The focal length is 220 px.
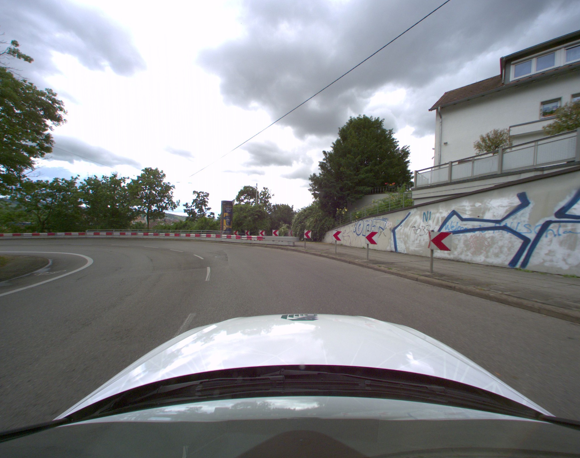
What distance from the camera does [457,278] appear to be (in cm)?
562

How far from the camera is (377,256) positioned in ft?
33.8

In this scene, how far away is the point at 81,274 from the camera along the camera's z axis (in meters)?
9.90

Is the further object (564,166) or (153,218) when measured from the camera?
(153,218)

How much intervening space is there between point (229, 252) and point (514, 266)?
46.8 ft

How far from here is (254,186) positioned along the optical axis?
44.2 meters

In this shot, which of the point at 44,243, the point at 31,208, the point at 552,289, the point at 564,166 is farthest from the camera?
the point at 31,208

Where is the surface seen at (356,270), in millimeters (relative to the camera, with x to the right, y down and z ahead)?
(2352, 1459, 7832)

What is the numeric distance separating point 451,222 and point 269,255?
358 inches

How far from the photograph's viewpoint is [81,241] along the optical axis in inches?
1169

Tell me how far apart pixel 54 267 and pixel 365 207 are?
2084 centimetres

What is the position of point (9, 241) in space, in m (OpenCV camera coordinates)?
(-35.92, 1.61, 29.56)

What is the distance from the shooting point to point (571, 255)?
5909 millimetres

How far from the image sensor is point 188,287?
21.4 ft

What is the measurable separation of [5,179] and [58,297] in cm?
1309

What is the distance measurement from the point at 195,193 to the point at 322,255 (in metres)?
35.4

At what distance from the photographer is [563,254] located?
6063 millimetres

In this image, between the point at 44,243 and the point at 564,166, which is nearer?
the point at 564,166

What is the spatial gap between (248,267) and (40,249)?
1068 inches

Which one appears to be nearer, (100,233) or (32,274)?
(32,274)

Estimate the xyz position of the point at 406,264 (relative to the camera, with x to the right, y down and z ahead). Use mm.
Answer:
(4294, 1294, 8037)

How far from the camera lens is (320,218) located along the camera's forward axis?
20.6m

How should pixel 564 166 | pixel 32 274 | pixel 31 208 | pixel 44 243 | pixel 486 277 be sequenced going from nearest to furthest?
pixel 486 277 → pixel 564 166 → pixel 32 274 → pixel 44 243 → pixel 31 208
